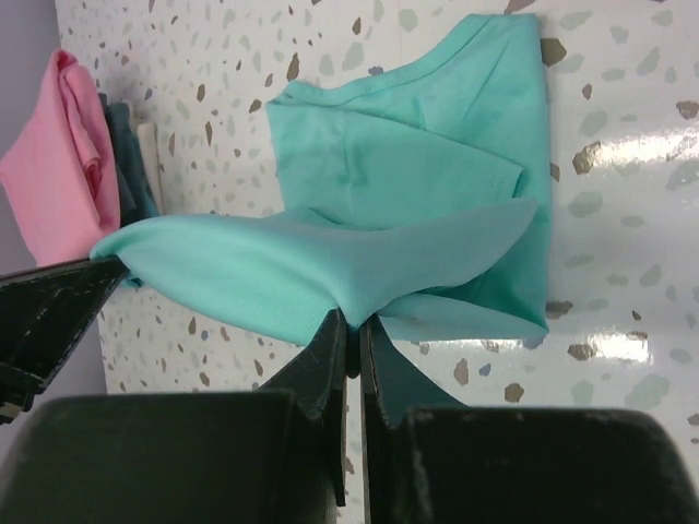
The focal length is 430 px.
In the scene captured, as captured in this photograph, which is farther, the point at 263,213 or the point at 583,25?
the point at 263,213

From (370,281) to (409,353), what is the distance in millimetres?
222

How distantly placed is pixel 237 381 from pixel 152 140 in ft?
1.012

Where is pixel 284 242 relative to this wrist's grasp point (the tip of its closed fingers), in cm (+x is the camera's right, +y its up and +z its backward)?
(-2.7, 2.8, -1.4)

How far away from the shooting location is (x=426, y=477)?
1.22 inches

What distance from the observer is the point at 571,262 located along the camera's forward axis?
0.268 meters

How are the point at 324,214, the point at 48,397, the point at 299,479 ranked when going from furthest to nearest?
the point at 48,397, the point at 324,214, the point at 299,479

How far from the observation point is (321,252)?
5.94 inches

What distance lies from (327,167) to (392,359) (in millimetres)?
291

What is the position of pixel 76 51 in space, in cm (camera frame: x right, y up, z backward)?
(-41.5, 32.0, -62.5)

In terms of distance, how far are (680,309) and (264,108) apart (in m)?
0.365

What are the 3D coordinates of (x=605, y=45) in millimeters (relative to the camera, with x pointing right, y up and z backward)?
(142, 128, -243)

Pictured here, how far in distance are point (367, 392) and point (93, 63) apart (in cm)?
71.4

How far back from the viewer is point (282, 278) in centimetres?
16.5

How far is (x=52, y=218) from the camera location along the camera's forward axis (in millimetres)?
504

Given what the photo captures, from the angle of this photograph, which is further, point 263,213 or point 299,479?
point 263,213

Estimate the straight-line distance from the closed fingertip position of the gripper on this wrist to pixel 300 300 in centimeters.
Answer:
2.3

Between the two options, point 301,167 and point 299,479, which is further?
point 301,167

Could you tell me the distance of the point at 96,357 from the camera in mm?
732

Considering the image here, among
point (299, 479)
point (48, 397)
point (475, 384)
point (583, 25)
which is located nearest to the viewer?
point (299, 479)

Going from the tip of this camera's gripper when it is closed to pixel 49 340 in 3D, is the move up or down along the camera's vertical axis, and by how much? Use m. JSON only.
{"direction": "down", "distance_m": 0.024}

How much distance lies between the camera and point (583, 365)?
27.1 cm

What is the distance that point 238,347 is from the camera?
479mm

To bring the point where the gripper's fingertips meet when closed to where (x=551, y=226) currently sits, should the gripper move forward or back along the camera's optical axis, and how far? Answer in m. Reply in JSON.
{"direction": "forward", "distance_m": 0.121}

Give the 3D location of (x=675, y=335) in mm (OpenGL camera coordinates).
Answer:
(180, -38, -240)

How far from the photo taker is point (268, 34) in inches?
15.56

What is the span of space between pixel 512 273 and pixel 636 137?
0.335 ft
